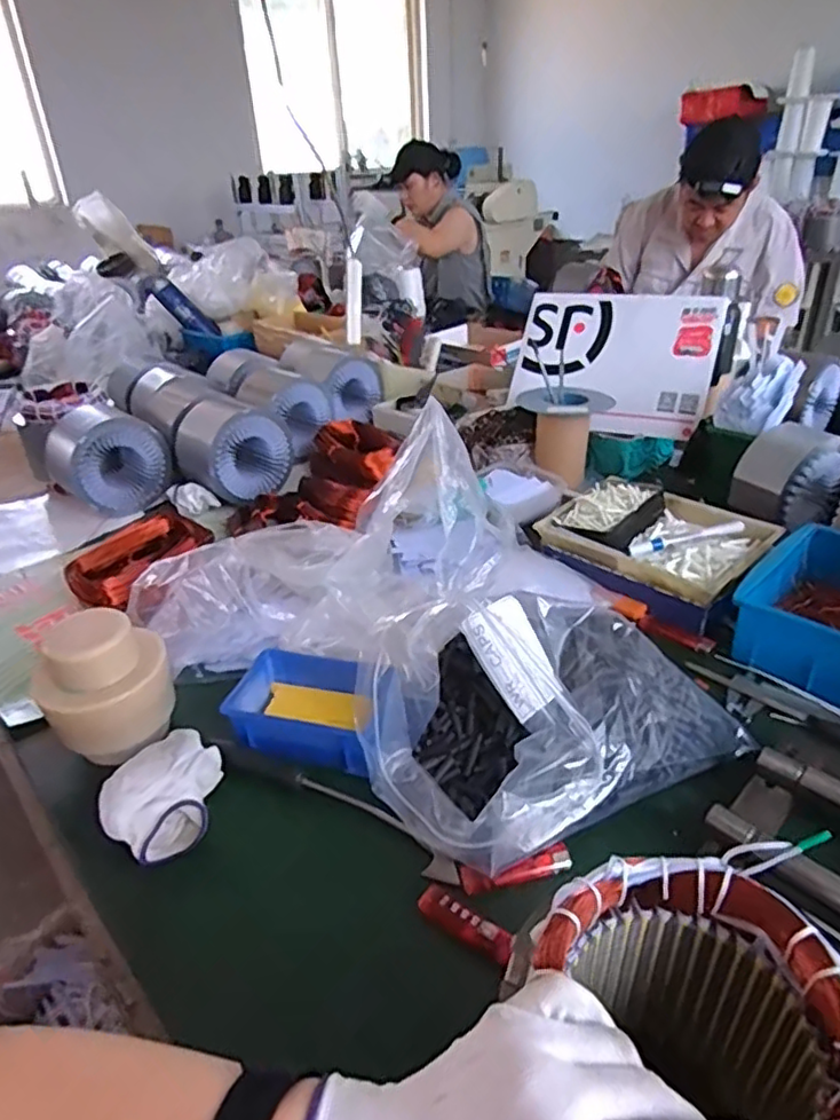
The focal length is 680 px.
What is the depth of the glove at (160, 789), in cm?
57.3
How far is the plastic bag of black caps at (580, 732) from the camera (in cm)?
58.2
